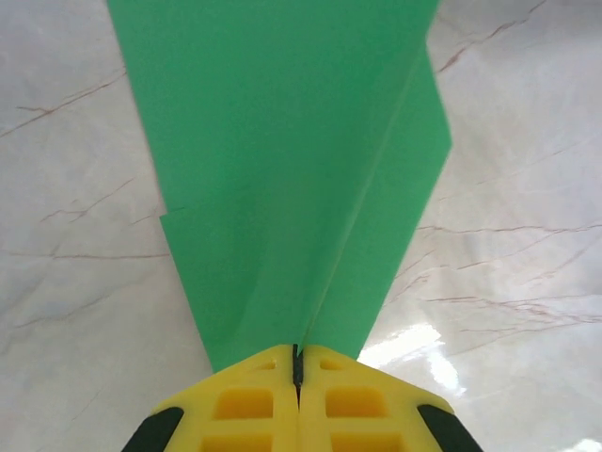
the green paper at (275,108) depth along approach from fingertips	5.0 cm
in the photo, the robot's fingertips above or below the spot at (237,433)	above
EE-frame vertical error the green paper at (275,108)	up 5.5 cm
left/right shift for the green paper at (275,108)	left 0.7 cm
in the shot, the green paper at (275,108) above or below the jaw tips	above
